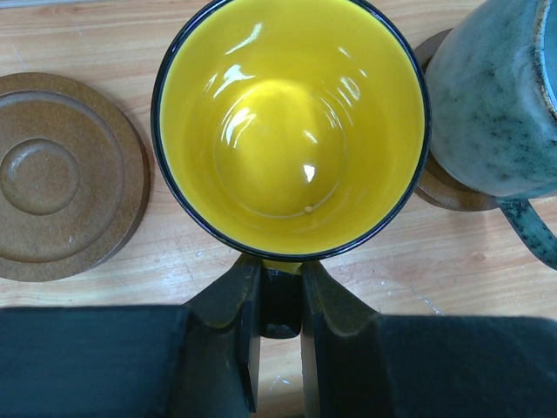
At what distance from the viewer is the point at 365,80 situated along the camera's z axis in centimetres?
12.2

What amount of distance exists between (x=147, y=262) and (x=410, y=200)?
0.523 feet

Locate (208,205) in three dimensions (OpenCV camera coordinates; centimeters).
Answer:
(-2.6, -0.2, 11.5)

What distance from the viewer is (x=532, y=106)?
11.6cm

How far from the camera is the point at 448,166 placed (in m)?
0.171

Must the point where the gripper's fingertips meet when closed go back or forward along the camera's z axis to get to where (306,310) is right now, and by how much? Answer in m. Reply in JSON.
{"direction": "back", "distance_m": 0.048}

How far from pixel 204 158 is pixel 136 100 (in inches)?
3.65

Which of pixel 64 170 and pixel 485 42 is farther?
pixel 64 170

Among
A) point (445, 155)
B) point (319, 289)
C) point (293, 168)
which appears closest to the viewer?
point (319, 289)

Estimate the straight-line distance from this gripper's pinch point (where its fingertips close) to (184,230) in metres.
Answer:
0.072

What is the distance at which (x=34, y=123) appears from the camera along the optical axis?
0.178m

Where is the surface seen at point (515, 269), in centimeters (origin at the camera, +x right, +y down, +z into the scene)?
(14.7, 3.6, 21.3)

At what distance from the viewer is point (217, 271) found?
196 mm

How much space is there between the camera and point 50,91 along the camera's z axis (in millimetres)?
177

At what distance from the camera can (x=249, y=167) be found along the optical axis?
0.138m

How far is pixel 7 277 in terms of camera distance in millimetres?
174

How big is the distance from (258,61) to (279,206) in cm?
5.6

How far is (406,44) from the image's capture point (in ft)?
0.351

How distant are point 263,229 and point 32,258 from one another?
134 mm

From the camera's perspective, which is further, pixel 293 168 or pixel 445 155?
pixel 445 155

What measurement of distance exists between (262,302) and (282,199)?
43 mm

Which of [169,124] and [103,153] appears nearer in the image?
[169,124]

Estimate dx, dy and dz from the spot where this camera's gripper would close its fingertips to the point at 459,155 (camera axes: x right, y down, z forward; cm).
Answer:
(8.1, -4.4, 0.4)

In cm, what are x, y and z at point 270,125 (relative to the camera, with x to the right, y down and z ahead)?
(-0.5, -3.5, 13.7)

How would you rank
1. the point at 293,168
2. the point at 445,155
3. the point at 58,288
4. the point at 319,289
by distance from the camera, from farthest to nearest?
the point at 58,288 → the point at 445,155 → the point at 293,168 → the point at 319,289

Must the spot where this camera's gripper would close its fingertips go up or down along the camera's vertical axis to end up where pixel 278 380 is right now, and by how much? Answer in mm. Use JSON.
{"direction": "down", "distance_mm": 81}

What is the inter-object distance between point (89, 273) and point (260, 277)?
12.6 centimetres
